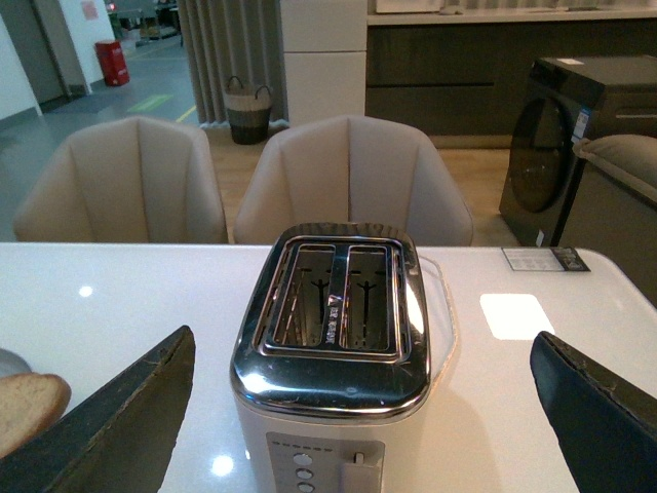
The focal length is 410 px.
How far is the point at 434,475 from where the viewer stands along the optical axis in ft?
1.363

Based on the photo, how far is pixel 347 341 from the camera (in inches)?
12.74

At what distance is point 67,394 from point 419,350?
33.0 cm

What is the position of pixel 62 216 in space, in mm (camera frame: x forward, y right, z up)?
(917, -603, 79)

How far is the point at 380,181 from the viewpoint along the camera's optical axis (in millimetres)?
916

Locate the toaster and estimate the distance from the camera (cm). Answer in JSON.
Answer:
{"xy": [334, 309], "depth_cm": 34.5}

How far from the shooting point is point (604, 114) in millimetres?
1502

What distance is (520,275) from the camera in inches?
27.41

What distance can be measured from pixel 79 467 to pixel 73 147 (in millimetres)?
1059

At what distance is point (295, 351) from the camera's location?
30.7 centimetres

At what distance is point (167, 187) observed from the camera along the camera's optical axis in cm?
95.1

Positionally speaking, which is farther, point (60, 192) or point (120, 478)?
point (60, 192)

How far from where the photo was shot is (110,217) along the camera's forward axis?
0.976m

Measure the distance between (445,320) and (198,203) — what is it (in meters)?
0.587

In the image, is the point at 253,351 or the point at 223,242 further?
the point at 223,242

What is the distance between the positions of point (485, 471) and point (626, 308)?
1.287ft

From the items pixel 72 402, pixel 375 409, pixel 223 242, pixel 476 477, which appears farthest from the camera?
pixel 223 242

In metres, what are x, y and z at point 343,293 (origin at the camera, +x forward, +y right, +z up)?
(0.363, 0.013, -0.037)
